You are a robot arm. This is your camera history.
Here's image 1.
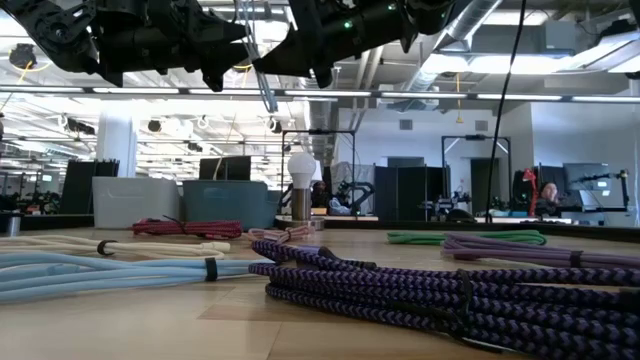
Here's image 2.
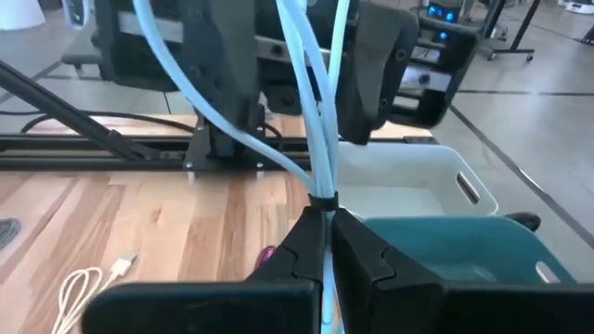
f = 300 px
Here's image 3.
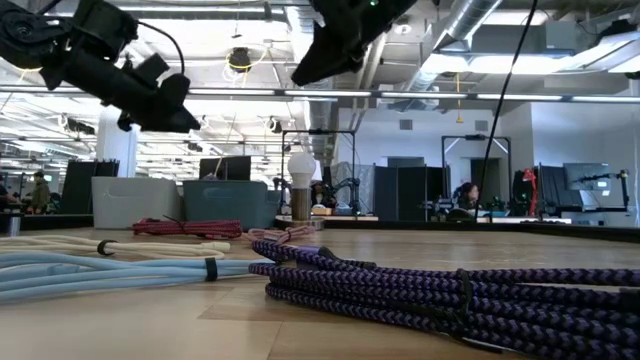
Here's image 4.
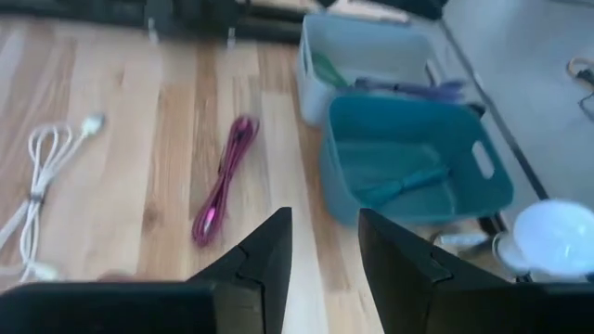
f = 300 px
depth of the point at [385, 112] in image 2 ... 166 millimeters
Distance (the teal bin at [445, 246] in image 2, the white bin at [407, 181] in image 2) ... 140 millimeters
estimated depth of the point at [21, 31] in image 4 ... 377 millimeters
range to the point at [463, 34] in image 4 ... 2418 millimeters
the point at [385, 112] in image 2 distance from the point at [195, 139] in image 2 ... 398 millimeters
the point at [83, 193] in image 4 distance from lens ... 296 millimeters
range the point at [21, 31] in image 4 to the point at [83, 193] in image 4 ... 252 millimeters
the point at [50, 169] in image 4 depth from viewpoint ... 296 millimeters
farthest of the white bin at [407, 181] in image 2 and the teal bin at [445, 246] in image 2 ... the white bin
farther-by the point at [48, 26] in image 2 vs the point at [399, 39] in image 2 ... 3248 millimeters
